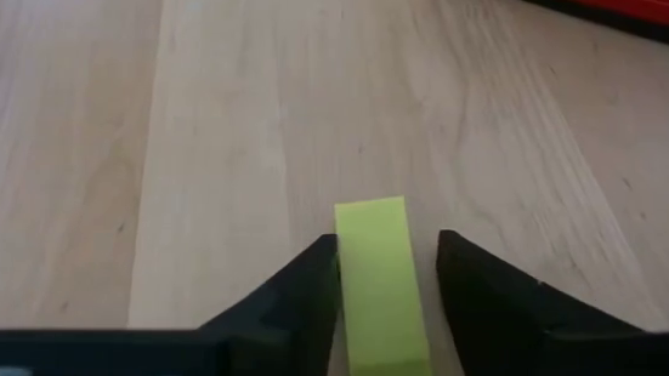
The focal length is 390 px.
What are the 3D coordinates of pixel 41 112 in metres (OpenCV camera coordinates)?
(-0.092, -0.024, 0.125)

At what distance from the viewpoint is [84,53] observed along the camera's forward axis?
13.4cm

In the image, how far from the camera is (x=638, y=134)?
0.11 meters

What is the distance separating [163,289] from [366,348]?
0.05 meters

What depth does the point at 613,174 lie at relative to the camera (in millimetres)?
102

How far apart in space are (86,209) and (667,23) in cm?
18.0

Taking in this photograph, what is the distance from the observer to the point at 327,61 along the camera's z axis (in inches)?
4.90

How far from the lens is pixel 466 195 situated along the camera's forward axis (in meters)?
0.10

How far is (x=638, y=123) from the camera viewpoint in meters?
0.11

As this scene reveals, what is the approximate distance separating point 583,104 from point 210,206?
4.34 inches

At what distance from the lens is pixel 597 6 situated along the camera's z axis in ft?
0.41

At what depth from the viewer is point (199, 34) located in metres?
0.13

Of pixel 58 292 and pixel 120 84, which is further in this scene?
pixel 120 84

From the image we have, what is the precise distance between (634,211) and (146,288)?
0.413 feet

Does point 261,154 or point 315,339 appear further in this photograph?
point 261,154

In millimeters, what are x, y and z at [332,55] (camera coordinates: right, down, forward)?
(-1, -43, 125)

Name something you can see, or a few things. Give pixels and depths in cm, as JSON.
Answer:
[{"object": "small yellow eraser", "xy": [379, 289], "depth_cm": 8.7}]

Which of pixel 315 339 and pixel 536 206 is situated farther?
pixel 536 206
